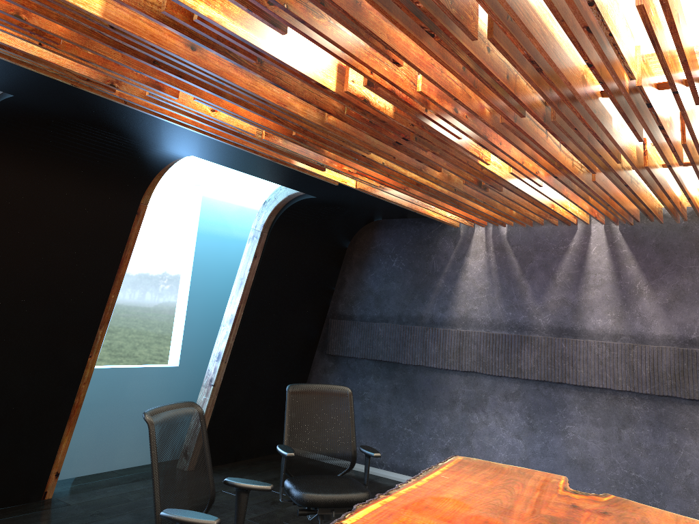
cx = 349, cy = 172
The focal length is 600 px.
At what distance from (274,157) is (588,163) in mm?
2277

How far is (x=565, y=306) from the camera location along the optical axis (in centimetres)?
631

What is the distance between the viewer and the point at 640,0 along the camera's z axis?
2.12 metres

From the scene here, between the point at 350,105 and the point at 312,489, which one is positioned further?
the point at 312,489

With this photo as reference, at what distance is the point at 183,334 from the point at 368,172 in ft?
12.3

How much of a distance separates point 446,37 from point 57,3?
1.61 m

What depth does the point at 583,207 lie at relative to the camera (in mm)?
5575

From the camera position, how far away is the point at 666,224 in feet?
19.5

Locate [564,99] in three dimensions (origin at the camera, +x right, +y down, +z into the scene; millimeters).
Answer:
(1084, -365, 3023)

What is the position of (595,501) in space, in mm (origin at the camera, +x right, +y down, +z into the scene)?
(1474, 1970, 3585)

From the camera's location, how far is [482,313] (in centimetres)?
680

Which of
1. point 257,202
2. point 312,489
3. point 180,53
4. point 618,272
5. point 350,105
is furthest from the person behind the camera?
point 257,202

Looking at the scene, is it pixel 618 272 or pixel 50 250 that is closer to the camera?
pixel 50 250

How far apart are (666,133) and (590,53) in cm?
114

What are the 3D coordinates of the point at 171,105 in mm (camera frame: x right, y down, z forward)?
(-1067, -401, 3591)

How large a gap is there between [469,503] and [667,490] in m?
3.21

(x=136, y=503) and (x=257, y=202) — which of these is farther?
(x=257, y=202)

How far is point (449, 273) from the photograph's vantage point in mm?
7153

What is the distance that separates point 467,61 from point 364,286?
5.48 meters

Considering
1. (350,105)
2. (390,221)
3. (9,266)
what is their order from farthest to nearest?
(390,221) → (9,266) → (350,105)

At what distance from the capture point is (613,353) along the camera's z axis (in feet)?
19.4

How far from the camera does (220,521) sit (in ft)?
9.14

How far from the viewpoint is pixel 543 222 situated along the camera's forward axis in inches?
262
